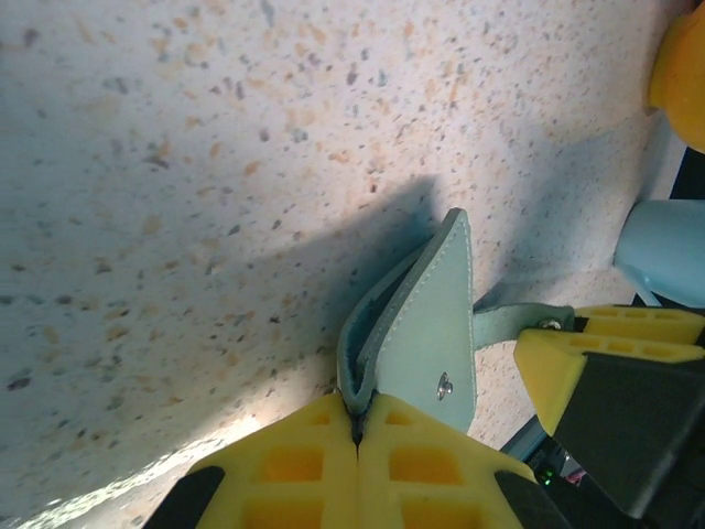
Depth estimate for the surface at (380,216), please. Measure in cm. 11.5
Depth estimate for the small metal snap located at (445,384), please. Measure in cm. 13.1
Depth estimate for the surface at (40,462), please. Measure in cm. 7.0
